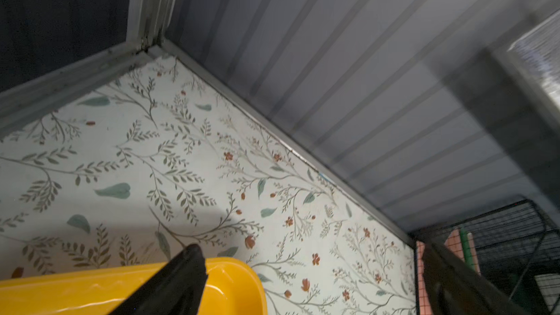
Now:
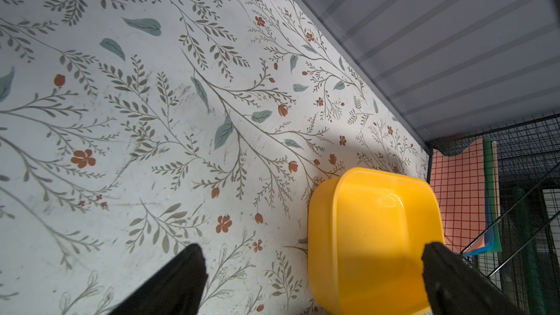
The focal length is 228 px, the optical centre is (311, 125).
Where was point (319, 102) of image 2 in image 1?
[289, 222]
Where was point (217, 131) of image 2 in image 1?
hidden
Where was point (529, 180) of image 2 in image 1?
[519, 265]
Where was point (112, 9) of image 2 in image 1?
[85, 184]
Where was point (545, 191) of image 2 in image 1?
[537, 278]
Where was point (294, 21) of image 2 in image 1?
[262, 147]
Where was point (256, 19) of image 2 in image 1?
[225, 154]
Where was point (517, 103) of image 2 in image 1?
[479, 194]
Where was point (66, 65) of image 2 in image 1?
[28, 255]
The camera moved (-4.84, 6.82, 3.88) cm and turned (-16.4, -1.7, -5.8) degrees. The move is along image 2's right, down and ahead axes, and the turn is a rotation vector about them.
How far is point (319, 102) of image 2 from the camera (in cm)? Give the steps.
Match in image 1: (289, 222)
Lens distortion: small, but non-square pixels can throw off triangulation
Estimated depth ≈ 36.5 cm
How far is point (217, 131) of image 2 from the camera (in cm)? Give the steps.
Match in image 1: hidden, so can't triangulate
Estimated depth ≈ 25.5 cm
